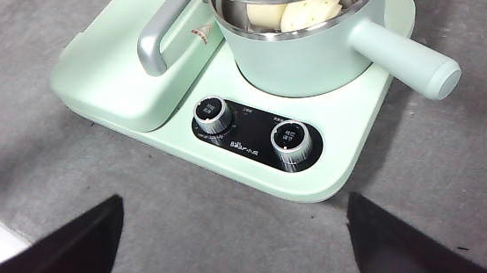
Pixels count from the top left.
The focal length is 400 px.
[request] Please estimate how far the small steamer lies ahead of the gripper tips along its pointing axis. Reply in plain English.
[reply] Counting only the direction the gripper points, the small steamer is ahead of the jaw tips by 0.216 m.
[request] Please estimate how far the steel handle lies ahead of the gripper tips along its pointing axis. Reply in plain English.
[reply] Counting only the direction the gripper points, the steel handle is ahead of the jaw tips by 0.281 m.
[request] how far is the small steamer off the gripper centerline, left or right? Reply in plain English.
[reply] The lateral shift required before the jaws line up with the small steamer is 0.059 m right.
[request] Would the gripper have to move left or right to meet the steel handle? Reply in plain English.
[reply] To grasp the steel handle, the jaws have to slide left.
[request] Teleop check: in the wrist view, should I jog up or down to line up with the steel handle, and how far? Reply in plain English.
[reply] On the wrist cam picture, the steel handle is away from where the fingers aim, vertically, by 0.003 m up.
